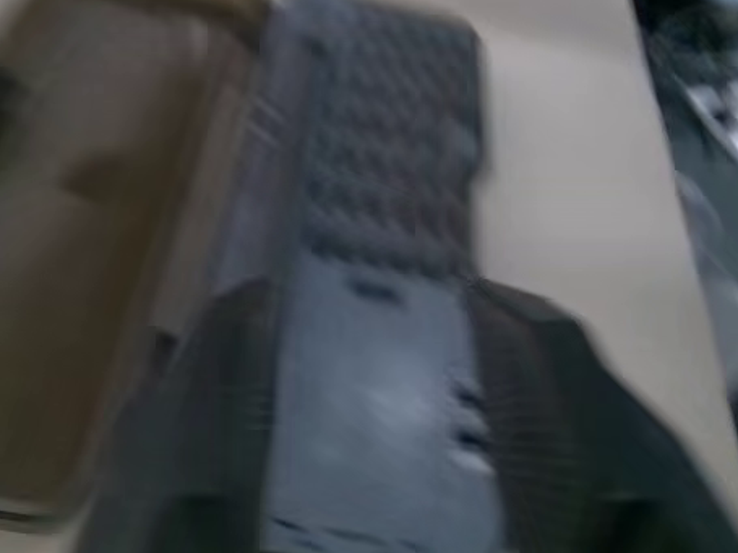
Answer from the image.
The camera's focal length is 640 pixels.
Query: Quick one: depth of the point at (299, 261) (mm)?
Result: 169 millimeters
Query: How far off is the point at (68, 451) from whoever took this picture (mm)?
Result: 142 millimeters
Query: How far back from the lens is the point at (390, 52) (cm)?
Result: 22.2 centimeters
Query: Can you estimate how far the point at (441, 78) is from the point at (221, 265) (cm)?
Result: 10.8 centimeters
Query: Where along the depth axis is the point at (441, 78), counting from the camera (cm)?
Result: 22.1 centimeters
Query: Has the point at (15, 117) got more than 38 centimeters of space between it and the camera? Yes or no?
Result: no
